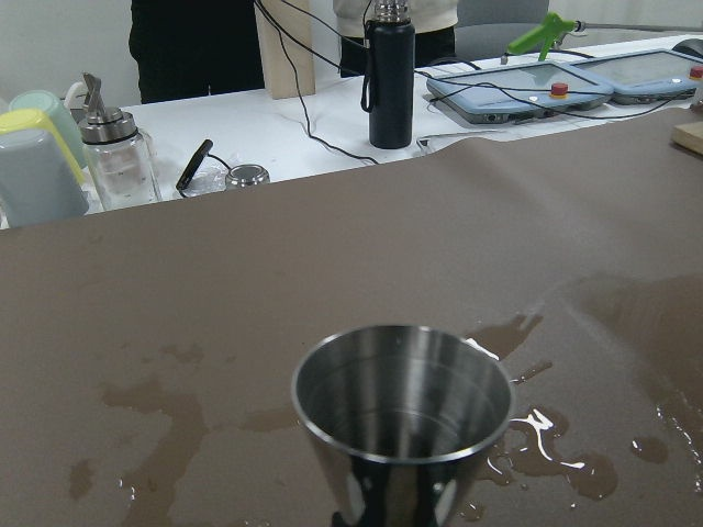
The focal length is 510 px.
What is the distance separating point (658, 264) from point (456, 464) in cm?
30.9

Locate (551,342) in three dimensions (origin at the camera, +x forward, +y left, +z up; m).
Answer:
(0.317, -0.124, -0.047)

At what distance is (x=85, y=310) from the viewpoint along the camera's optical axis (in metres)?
0.357

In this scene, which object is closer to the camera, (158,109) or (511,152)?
(511,152)

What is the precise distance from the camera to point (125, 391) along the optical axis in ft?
0.969

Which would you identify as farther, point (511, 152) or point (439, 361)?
point (511, 152)

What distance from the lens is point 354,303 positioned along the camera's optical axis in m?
0.353

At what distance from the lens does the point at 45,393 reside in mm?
296

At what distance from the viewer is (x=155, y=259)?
1.330 ft

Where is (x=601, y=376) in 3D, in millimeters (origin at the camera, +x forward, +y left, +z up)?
(293, -143, -63)

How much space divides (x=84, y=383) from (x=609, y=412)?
29.7 cm

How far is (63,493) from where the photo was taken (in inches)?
9.61

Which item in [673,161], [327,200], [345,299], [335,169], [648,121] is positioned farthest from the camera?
[335,169]

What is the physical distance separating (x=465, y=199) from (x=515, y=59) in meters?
0.929

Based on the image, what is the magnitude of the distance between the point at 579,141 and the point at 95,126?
505 millimetres

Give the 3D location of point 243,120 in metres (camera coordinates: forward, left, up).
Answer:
(0.969, 0.206, 0.278)

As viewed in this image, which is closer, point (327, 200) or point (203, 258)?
point (203, 258)

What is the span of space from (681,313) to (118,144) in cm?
49.3

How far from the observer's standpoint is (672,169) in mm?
507

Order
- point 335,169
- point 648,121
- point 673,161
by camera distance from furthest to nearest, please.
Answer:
point 335,169, point 648,121, point 673,161

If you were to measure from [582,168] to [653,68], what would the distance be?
2.447ft

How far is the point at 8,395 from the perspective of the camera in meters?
0.295

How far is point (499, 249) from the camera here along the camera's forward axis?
1.316ft
